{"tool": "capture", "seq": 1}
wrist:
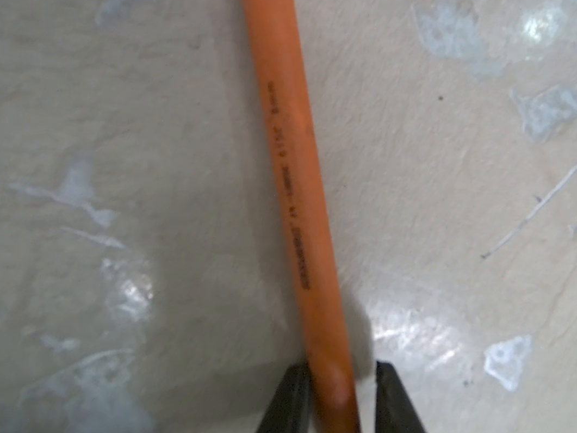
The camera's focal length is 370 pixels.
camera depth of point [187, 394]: 4 in
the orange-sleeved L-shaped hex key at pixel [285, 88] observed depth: 3 in
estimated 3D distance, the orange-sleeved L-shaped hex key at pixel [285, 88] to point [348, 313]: 2 in
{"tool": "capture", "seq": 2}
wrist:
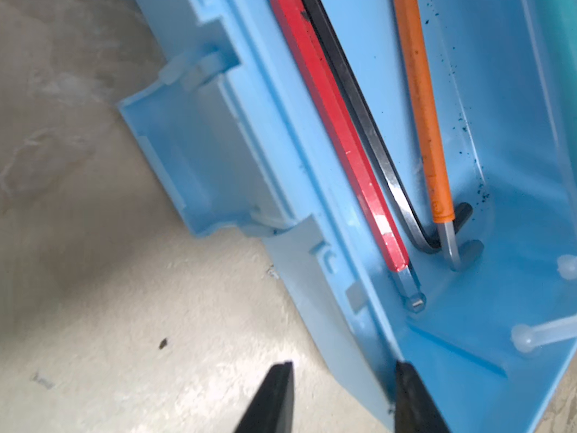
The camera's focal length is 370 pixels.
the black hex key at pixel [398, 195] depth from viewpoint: 6 in
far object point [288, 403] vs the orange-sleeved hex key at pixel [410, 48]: the orange-sleeved hex key at pixel [410, 48]
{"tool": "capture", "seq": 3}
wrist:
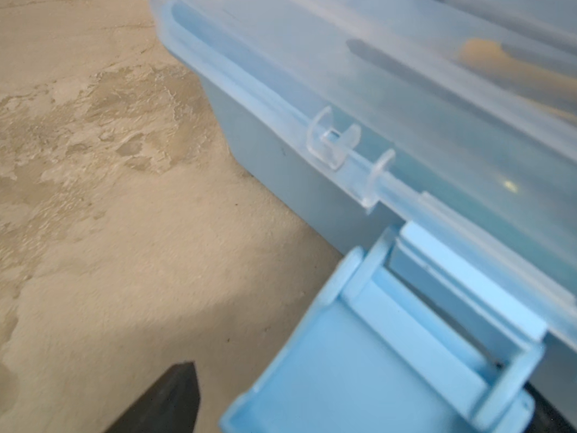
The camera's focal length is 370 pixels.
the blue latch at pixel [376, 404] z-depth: 3 in
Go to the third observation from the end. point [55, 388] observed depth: 4 in
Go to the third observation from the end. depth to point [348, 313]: 4 in
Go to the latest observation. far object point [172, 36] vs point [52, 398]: point [52, 398]
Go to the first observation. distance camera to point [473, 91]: 3 in
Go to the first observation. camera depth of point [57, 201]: 3 in
